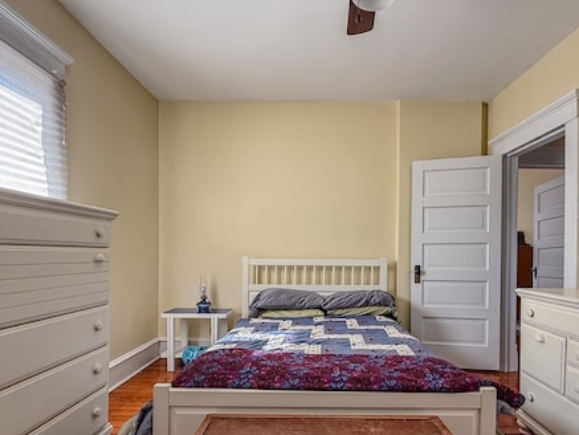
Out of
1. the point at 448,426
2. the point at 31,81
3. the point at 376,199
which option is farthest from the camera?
the point at 376,199

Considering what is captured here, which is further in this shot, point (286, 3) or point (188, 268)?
point (188, 268)

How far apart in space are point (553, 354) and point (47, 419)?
2.29m

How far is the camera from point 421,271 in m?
3.38

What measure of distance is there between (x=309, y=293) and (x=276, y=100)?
1831mm

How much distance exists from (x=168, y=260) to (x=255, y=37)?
2.13 m

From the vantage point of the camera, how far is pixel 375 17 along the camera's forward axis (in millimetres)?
2431

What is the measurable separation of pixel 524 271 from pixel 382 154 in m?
3.02

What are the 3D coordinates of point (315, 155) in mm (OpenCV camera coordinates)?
(264, -569, 3748)

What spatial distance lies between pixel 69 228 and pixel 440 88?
119 inches

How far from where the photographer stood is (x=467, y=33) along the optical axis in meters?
2.57

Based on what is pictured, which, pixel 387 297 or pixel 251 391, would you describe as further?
pixel 387 297

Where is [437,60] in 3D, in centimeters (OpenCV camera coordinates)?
(110, -114, 292)

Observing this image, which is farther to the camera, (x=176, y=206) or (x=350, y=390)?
(x=176, y=206)

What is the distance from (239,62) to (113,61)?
0.94 m

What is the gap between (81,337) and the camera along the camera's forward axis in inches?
69.6

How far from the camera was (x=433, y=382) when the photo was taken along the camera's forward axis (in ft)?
4.65

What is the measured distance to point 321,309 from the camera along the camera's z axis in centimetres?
312

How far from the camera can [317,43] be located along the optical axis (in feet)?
9.03

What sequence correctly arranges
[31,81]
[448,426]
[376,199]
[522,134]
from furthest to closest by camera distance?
[376,199] > [522,134] > [31,81] > [448,426]

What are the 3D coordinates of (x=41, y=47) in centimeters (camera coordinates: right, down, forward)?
(-135, -92, 234)

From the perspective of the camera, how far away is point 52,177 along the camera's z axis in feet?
7.86

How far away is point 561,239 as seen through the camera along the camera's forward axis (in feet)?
14.0
